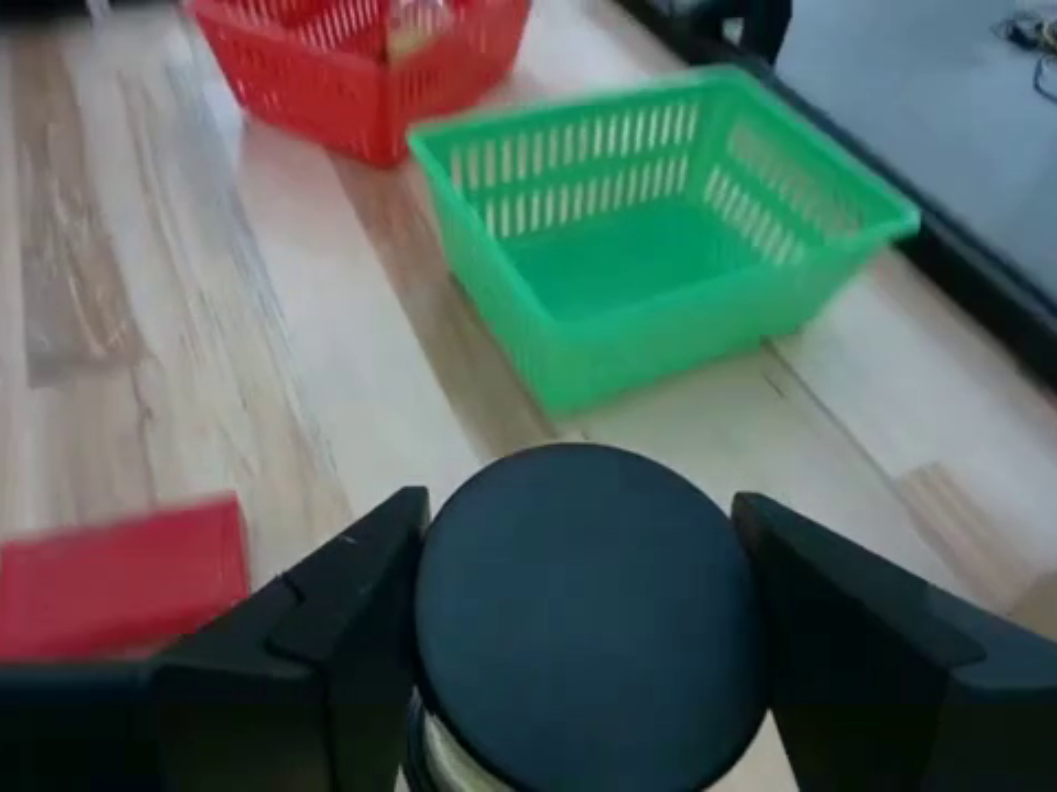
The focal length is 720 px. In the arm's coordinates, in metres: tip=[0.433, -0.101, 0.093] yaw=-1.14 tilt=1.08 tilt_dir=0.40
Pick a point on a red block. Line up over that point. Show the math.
Red block: pixel (113, 586)
Spot straight below the gripper: (584, 520)
Gap right in the picture ≈ -0.111 m
Gap up in the picture ≈ 0.028 m (as if seen from straight overhead; perspective puts the point's pixel below the landing spot)
Picture right, in the arm's axes = (cos(yaw), sin(yaw)) = (cos(-1.14), sin(-1.14)) = (0.418, -0.909)
Picture up, in the arm's axes = (-sin(yaw), cos(yaw)) = (0.909, 0.418)
Move = gap right × picture right + gap up × picture up = -0.111 × (0.418, -0.909) + 0.028 × (0.909, 0.418) = (-0.021, 0.113) m
Target = tip + move = (0.433, -0.101) + (-0.021, 0.113) = (0.412, 0.012) m
Distance to move = √((-0.021)² + 0.113²) = 0.115 m
Lined up before moving (within 0.02 m)? 0.115 ≥ 0.02, so no
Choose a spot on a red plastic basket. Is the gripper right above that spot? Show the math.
Red plastic basket: pixel (315, 78)
Spot straight below the gripper: (584, 520)
Gap right in the picture ≈ -0.096 m
Gap up in the picture ≈ 0.252 m
Picture right, in the arm's axes = (cos(yaw), sin(yaw)) = (cos(-1.14), sin(-1.14)) = (0.418, -0.909)
Picture up, in the arm's axes = (-sin(yaw), cos(yaw)) = (0.909, 0.418)
Move = gap right × picture right + gap up × picture up = -0.096 × (0.418, -0.909) + 0.252 × (0.909, 0.418) = (0.189, 0.193) m
Target = tip + move = (0.433, -0.101) + (0.189, 0.193) = (0.622, 0.092) m
Distance to move = √(0.189² + 0.193²) = 0.270 m
Lined up (within 0.02 m)? 0.270 ≥ 0.02, so no
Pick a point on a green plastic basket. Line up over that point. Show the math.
Green plastic basket: pixel (661, 221)
Spot straight below the gripper: (584, 520)
Gap right in the picture ≈ 0.062 m
Gap up in the picture ≈ 0.218 m
Picture right, in the arm's axes = (cos(yaw), sin(yaw)) = (cos(-1.14), sin(-1.14)) = (0.418, -0.909)
Picture up, in the arm's axes = (-sin(yaw), cos(yaw)) = (0.909, 0.418)
Move = gap right × picture right + gap up × picture up = 0.062 × (0.418, -0.909) + 0.218 × (0.909, 0.418) = (0.224, 0.035) m
Target = tip + move = (0.433, -0.101) + (0.224, 0.035) = (0.657, -0.066) m
Distance to move = √(0.224² + 0.035²) = 0.227 m
Lined up before moving (within 0.02 m)? 0.227 ≥ 0.02, so no
